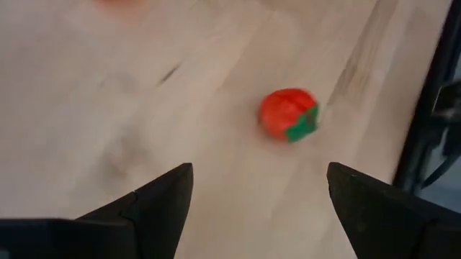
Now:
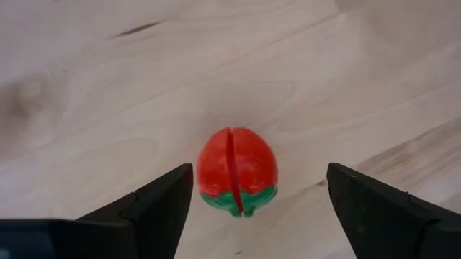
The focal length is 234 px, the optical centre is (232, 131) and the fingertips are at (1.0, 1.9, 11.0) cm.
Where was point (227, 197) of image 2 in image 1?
[301, 118]
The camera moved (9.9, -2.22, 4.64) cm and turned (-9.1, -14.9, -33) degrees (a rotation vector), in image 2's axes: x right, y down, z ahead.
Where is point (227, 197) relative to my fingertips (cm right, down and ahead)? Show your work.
Same point in image 1: (301, 118)
Lens distortion: small
Corrected for the turn = (301, 118) rotated by (9.1, 14.9, 33) degrees = (378, 142)
Disparity in x = 378 − 227 = 151 px
Pixels from centre = 378 − 232 = 146 px
Depth = (focal length × move right − pixels from centre × move ahead) ÷ disparity = (234 × 9.9 − 146 × 4.64) ÷ 151 = (2316.6 − 677.44) ÷ 151 = 1639.16 ÷ 151 = 10.9 cm
Right of the camera = (x − centre x) × depth ÷ focal length = (227 − 232) × 10.9 ÷ 234 = -0.2 cm
Down from the camera = (y − centre y) × depth ÷ focal length = (197 − 131) × 10.9 ÷ 234 = 3.1 cm
From the fingertips = (right, down, depth) − fingertips = (-0.2, 3.1, 10.9) − (1.0, 1.9, 11.0) = (-1.2, 1.2, -0.1) cm
Would the fingertips close on that exact spot? maybe
